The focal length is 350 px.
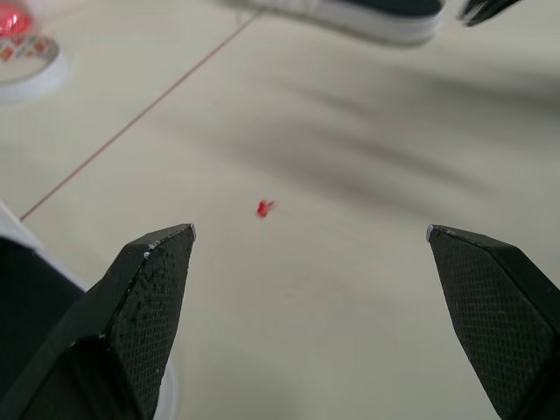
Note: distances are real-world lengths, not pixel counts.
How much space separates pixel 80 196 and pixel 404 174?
21.7cm

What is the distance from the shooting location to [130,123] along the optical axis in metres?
0.272

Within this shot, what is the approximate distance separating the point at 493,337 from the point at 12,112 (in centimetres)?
36.7

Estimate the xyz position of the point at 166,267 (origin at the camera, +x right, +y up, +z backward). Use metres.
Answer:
(-0.026, -0.013, -0.079)

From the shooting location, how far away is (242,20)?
1.184 ft

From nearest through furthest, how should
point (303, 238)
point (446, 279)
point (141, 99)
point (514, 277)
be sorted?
point (514, 277)
point (446, 279)
point (303, 238)
point (141, 99)

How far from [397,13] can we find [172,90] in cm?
21.4

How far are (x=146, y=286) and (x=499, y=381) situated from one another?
0.243 ft

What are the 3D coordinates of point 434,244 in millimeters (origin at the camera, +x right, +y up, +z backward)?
(45, -10, -100)

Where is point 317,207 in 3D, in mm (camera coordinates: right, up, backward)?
(23, 2, -211)

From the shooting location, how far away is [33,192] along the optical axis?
0.772 feet

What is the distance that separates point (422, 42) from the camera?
323mm

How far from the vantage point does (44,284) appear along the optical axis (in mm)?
183

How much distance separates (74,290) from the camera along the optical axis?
179 mm

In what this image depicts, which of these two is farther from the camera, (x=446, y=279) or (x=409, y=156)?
(x=409, y=156)

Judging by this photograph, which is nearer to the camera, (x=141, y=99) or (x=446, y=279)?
(x=446, y=279)

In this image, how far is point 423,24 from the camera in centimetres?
30.9

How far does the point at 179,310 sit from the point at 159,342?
0.015 m

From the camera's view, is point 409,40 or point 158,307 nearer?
point 158,307

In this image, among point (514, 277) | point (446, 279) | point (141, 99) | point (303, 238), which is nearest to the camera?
point (514, 277)

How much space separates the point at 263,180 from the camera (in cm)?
22.8

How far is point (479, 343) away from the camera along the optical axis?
7.7 centimetres

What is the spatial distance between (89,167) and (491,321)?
258 mm
